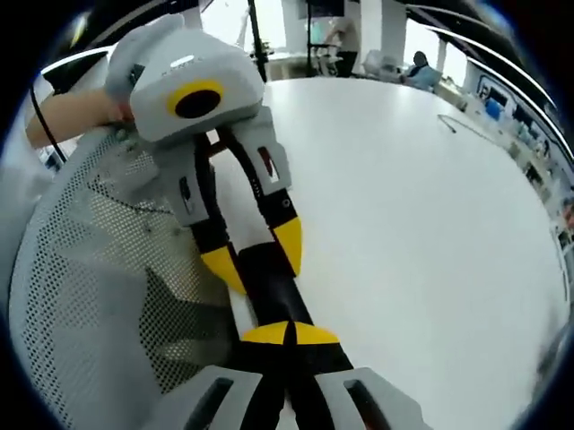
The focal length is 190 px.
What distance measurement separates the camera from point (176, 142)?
98 millimetres

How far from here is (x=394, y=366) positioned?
10.4 cm

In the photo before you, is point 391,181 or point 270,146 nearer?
point 270,146

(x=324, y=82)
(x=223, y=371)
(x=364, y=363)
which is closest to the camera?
(x=223, y=371)

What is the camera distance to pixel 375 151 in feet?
0.810

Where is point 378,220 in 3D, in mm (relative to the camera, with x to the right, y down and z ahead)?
(93, -10, 180)

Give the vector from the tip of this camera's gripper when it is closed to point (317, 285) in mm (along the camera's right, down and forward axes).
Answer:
(13, -11, 22)

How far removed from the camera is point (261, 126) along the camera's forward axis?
112 millimetres

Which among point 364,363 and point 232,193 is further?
point 232,193

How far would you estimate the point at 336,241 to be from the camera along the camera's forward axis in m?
0.171

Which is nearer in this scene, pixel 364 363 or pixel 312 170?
pixel 364 363

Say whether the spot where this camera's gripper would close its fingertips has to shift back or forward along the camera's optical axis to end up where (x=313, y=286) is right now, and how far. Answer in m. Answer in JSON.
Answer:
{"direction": "forward", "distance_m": 0.022}

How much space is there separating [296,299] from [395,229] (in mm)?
123

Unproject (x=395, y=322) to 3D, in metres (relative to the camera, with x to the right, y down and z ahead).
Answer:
(0.089, 0.076, 0.125)

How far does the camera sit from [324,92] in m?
0.420

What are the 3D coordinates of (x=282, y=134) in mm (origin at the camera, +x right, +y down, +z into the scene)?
(-7, -156, 281)

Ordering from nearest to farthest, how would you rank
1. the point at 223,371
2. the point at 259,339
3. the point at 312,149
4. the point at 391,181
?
the point at 223,371 < the point at 259,339 < the point at 391,181 < the point at 312,149

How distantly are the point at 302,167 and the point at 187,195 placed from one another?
155mm

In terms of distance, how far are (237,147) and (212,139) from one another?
0.231m

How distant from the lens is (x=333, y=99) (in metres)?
0.380

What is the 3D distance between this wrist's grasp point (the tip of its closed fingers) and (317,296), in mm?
22

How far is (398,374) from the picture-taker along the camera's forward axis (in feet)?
0.327

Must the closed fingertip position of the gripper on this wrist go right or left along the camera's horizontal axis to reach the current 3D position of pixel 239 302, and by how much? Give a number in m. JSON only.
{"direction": "left", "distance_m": 0.050}

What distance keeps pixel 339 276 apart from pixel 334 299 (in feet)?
0.068

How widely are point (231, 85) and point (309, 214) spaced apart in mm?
143

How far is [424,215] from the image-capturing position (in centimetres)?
18.0

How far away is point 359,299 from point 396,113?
45.7 centimetres
